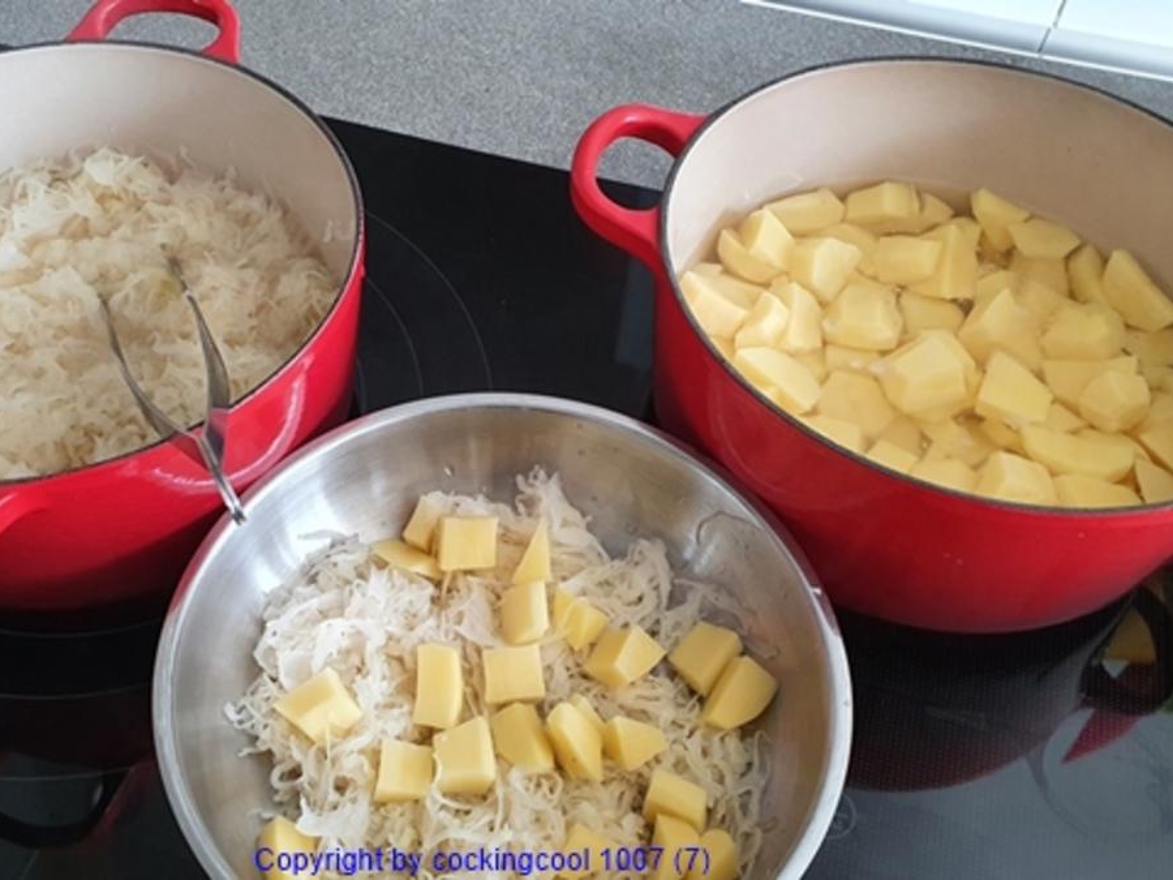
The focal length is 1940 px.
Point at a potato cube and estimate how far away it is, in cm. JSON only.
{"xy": [1077, 453], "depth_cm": 75.9}
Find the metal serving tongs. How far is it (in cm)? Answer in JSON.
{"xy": [213, 399], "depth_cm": 72.9}
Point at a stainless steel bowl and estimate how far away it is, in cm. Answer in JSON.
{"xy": [490, 460], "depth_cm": 81.4}
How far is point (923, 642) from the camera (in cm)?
79.1
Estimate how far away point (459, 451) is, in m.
0.81
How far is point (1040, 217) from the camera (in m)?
0.86
